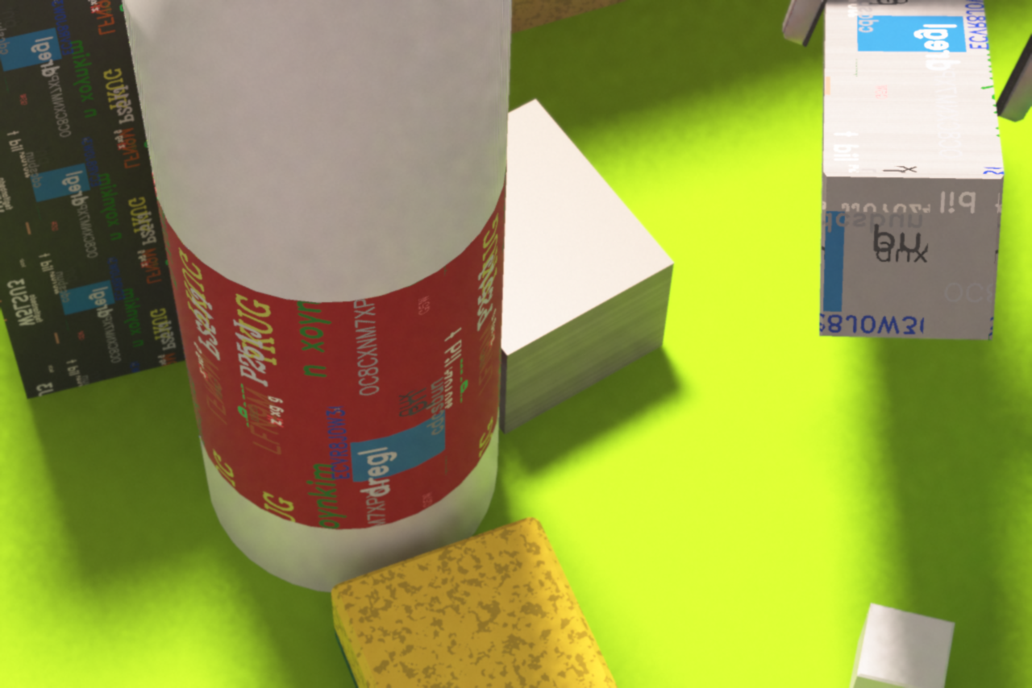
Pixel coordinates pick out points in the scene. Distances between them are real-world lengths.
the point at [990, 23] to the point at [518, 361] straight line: 0.24 metres.
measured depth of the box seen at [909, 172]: 0.56 metres.
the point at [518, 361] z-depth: 0.70 metres.
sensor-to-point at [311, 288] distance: 0.57 metres.
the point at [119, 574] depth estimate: 0.70 metres.
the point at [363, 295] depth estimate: 0.57 metres.
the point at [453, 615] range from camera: 0.66 metres.
